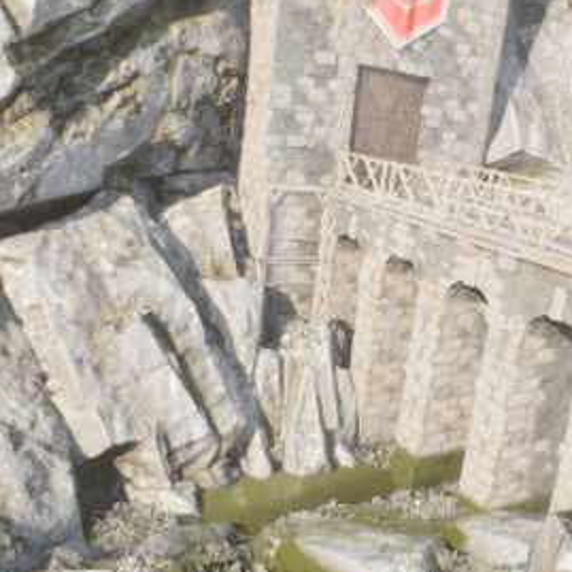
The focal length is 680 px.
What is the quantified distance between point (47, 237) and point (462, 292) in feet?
37.1

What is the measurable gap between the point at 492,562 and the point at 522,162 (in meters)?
16.7

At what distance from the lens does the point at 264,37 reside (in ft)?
71.6

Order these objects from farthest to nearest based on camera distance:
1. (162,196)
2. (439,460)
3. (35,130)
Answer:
1. (162,196)
2. (439,460)
3. (35,130)

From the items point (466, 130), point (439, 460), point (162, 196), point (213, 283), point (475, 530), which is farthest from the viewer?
point (466, 130)

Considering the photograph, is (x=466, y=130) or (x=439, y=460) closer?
(x=439, y=460)

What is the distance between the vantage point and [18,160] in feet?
59.8

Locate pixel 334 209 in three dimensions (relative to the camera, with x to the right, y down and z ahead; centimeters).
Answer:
(180, -251, 2321)

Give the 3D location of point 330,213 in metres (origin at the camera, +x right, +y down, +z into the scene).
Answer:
(1.67, -2.38, 23.38)

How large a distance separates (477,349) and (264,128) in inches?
377

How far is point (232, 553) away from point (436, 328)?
793 cm

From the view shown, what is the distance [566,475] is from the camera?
14.4 m

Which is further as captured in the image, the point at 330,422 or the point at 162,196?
the point at 162,196

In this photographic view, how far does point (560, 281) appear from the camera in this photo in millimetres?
14573

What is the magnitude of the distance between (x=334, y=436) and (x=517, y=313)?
8.28 meters

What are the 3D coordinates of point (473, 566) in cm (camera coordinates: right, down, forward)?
(434, 647, 1479)

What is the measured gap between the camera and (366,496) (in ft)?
64.8

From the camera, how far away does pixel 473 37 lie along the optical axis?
2428 cm

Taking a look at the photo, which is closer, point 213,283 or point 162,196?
point 213,283

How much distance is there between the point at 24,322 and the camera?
62.6ft

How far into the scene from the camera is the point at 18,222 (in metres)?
20.2

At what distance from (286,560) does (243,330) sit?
8.00 meters

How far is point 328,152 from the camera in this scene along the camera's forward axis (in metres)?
23.0
